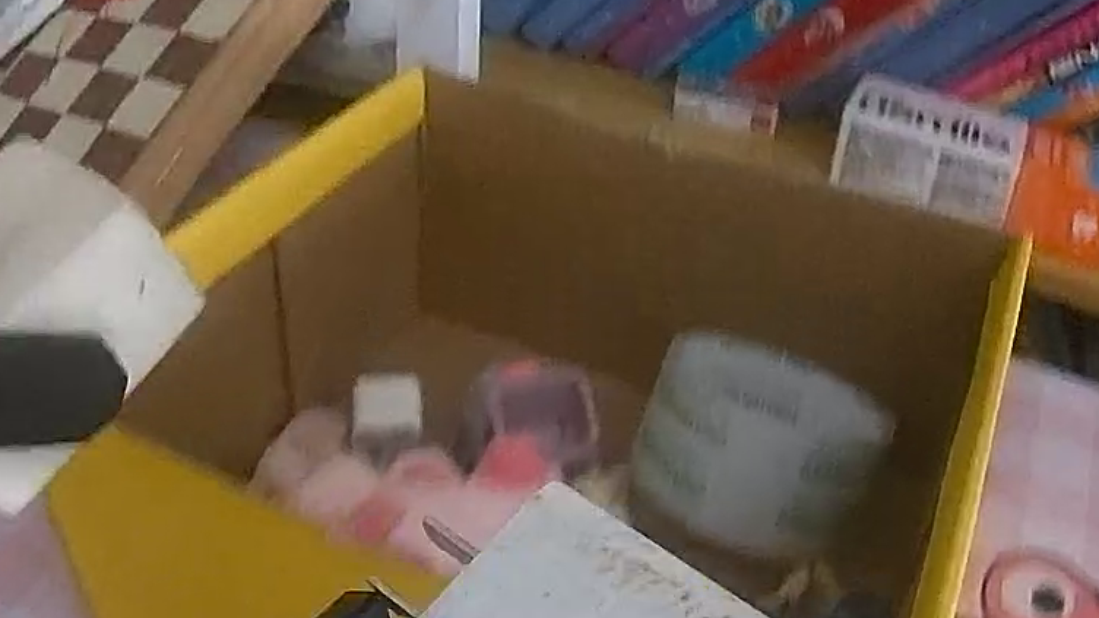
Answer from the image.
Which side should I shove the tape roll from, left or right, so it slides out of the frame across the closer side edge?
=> Left.
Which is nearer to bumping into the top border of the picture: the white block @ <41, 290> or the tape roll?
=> The white block.
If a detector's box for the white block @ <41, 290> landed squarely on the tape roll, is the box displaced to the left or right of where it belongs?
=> Right.
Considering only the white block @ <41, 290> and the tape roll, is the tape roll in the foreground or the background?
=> The background.
